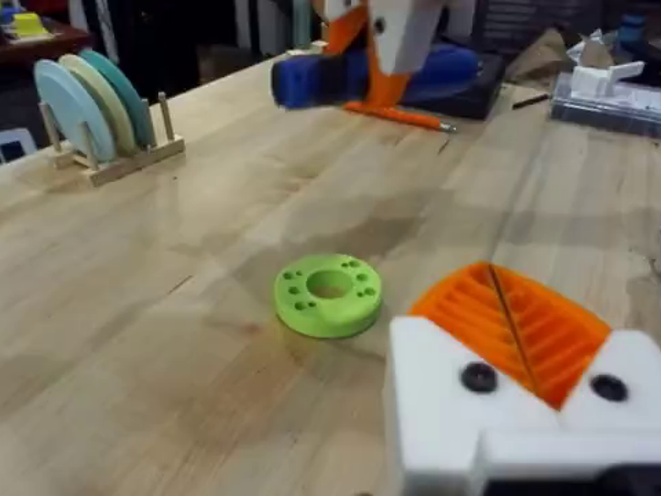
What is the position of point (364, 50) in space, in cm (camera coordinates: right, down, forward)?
(2.6, -15.1, 38.5)

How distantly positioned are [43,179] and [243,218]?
0.785 ft

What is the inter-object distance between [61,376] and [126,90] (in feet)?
1.10

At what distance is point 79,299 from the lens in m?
0.42

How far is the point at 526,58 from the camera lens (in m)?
1.49

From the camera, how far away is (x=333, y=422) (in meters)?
0.33

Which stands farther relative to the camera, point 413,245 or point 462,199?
point 462,199

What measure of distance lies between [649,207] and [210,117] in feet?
1.94

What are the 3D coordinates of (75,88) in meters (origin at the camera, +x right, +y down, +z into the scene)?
(-0.255, -0.159, 0.527)

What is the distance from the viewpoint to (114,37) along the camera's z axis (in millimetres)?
2762

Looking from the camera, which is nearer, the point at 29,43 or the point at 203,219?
the point at 203,219

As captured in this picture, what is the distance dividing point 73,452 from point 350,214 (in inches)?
12.82

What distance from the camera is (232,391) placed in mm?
348

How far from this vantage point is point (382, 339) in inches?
15.30

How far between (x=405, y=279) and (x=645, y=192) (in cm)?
36.3

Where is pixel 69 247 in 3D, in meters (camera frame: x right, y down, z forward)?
(-0.238, 0.000, 0.481)

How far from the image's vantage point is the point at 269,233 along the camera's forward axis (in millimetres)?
504

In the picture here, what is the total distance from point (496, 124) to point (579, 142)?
0.401ft

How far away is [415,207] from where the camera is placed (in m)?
0.55

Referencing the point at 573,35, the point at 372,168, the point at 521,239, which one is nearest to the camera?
the point at 521,239

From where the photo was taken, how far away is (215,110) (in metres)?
0.76

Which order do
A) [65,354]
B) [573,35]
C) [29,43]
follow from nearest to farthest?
[65,354] → [29,43] → [573,35]

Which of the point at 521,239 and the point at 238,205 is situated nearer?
the point at 521,239
